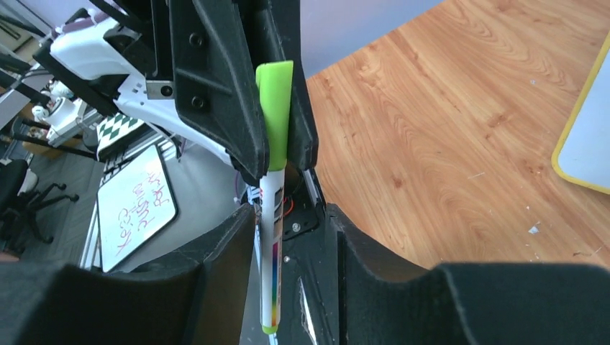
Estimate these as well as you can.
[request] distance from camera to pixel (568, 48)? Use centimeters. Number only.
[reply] 45.4
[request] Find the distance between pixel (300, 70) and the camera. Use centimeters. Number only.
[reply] 12.3
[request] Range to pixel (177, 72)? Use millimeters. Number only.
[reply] 147
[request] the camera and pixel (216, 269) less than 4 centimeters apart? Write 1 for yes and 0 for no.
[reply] 0
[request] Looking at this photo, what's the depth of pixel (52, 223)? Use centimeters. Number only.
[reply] 272.6
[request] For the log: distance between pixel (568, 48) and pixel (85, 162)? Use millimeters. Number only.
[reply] 3661
